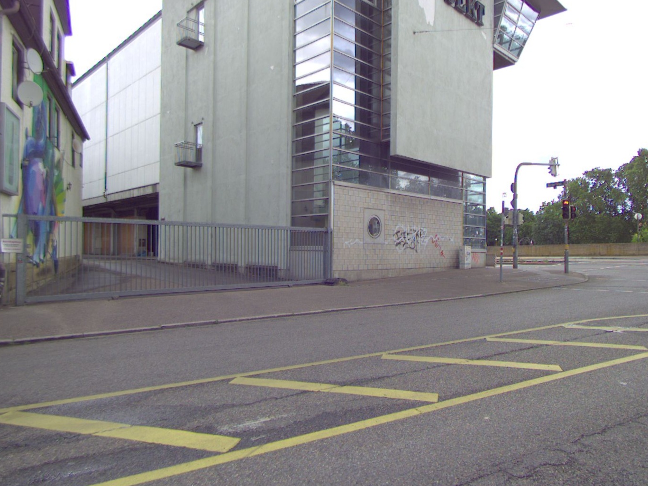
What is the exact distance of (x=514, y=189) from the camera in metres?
26.1

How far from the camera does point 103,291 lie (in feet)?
38.9

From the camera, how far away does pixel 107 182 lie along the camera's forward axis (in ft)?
125

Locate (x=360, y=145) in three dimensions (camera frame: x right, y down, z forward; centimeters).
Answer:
(160, -404, 2000)

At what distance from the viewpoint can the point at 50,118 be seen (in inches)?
675

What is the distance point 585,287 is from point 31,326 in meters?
14.3

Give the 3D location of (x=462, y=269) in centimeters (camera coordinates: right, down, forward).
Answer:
(617, 113, 2056)

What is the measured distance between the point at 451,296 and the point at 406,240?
7.88 m

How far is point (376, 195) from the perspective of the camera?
19500 mm

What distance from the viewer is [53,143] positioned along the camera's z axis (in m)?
17.8

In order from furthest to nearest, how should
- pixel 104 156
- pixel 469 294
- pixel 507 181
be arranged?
pixel 104 156, pixel 507 181, pixel 469 294

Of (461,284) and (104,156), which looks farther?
(104,156)

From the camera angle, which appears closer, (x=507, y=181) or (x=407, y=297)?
(x=407, y=297)

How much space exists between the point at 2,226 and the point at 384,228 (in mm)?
13379

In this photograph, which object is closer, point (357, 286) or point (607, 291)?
point (607, 291)

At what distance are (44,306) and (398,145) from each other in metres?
13.4

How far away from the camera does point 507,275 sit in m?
18.0

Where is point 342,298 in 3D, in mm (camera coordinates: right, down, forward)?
(477, 1399, 12234)

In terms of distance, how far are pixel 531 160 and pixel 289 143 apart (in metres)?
16.4

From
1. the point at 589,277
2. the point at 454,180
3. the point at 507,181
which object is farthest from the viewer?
the point at 507,181

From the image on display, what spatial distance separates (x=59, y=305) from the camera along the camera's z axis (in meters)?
10.5

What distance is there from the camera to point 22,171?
13087 mm

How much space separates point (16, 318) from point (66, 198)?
1281cm
